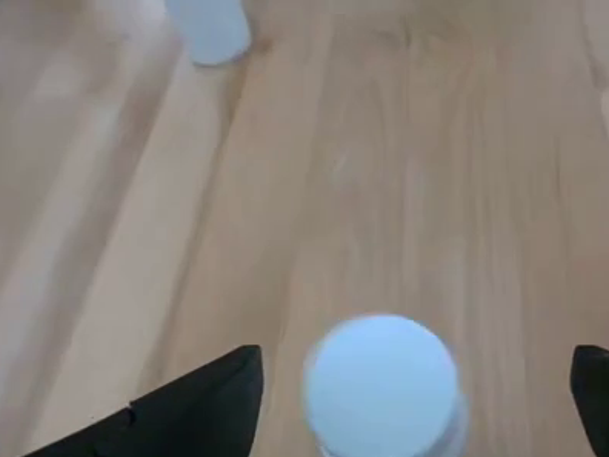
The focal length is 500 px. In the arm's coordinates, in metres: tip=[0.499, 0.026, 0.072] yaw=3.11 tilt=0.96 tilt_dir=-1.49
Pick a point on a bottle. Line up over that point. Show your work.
Bottle: pixel (383, 403)
Going straight down, the gripper lands at: (416, 372)
Error right in the picture ≈ -0.008 m
Error up in the picture ≈ -0.006 m
Picture right, in the arm's axes = (cos(yaw), sin(yaw)) = (cos(3.11), sin(3.11)) = (-1.000, 0.032)
Picture up, in the arm's axes = (-sin(yaw), cos(yaw)) = (-0.032, -1.000)
Move = error right × picture right + error up × picture up = -0.008 × (-1.000, 0.032) + (-0.006) × (-0.032, -1.000) = (0.008, 0.006) m
New position = tip + move = (0.499, 0.026) + (0.008, 0.006) = (0.507, 0.032) m
Length of the move = √(0.008² + 0.006²) = 0.010 m
Lined up to begin with (within 0.02 m)? 0.010 < 0.02, so yes
